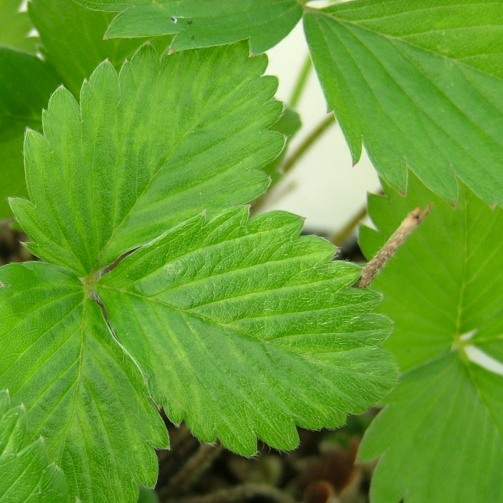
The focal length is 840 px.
What width must the gripper clear to close on the green leaflet at (249, 329) in metres? Round it. Number only.
Answer: 0.03
